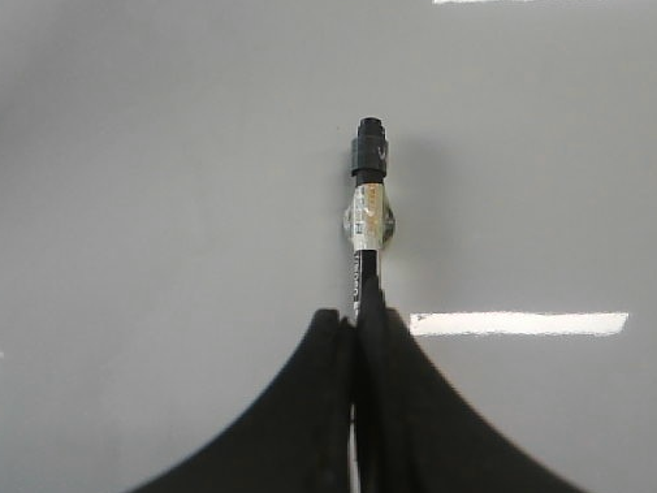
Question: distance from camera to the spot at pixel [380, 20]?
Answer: 399 mm

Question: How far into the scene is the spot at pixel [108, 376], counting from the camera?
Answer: 370 mm

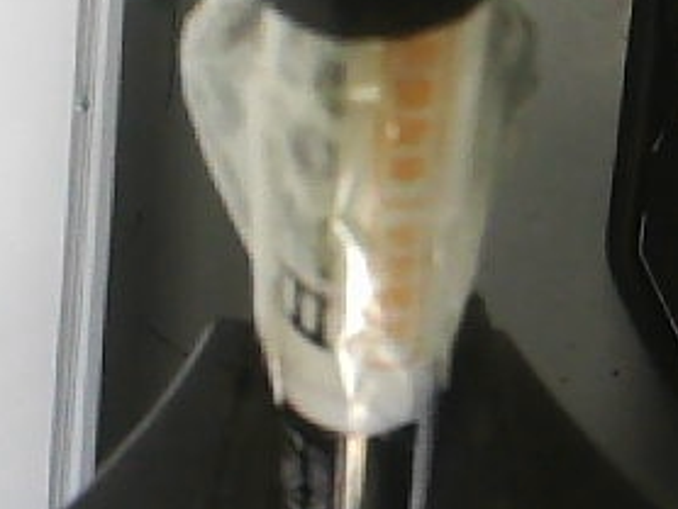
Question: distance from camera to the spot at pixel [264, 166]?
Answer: 88 mm

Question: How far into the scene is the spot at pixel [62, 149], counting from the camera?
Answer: 398 mm

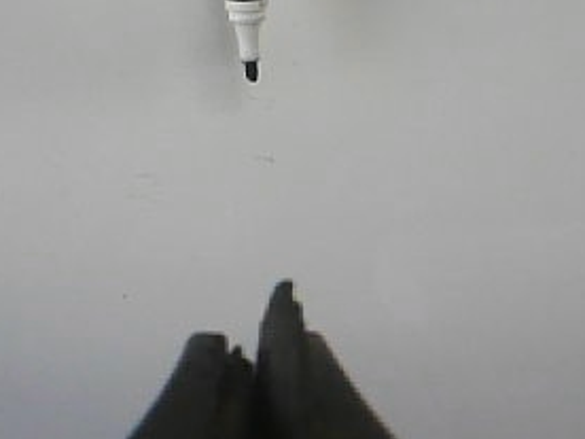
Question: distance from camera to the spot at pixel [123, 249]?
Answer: 417 mm

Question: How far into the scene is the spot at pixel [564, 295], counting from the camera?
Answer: 433 mm

